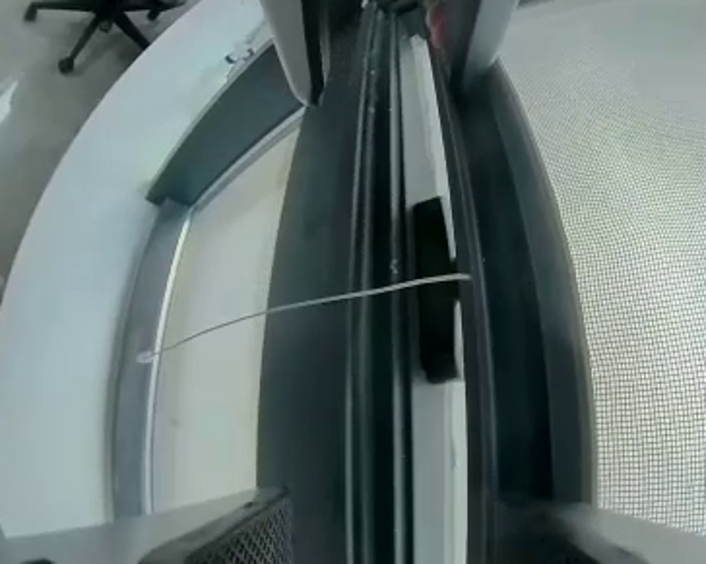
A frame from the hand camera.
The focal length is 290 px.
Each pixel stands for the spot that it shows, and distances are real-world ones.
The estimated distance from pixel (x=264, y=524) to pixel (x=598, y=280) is 20.4 cm.
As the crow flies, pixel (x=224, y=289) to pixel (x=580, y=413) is 53.7 cm.
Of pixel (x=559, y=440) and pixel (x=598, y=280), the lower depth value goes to pixel (x=559, y=440).
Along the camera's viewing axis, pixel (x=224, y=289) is 51.5 cm out.
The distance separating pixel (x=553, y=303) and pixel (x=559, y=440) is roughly 5.3 cm.
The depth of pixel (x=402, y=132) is 21.2 cm.
